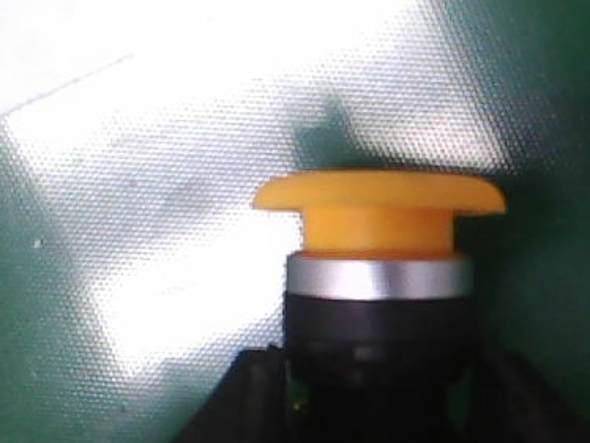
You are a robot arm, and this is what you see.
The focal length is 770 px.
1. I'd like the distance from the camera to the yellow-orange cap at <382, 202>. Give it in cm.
About 10.7 centimeters.
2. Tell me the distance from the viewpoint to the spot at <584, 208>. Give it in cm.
Roughly 13.7 centimeters from the viewpoint.
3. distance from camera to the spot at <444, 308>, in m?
0.109 meters from the camera.
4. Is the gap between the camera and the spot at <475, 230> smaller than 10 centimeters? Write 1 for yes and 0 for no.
0
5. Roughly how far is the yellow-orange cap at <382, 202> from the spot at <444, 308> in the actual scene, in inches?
I'd say 0.7 inches.
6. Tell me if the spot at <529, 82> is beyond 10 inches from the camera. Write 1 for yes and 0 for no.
0
